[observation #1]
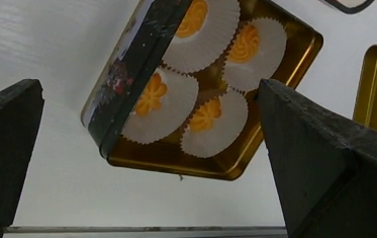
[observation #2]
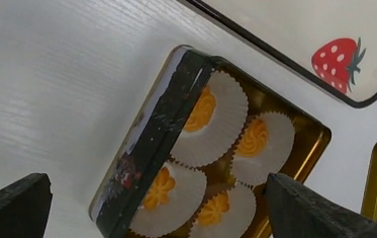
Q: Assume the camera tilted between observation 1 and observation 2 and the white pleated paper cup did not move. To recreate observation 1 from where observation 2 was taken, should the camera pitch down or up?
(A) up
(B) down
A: (B) down
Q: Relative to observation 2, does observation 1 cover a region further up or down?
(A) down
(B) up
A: (A) down
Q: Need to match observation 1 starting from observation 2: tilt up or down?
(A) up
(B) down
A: (B) down
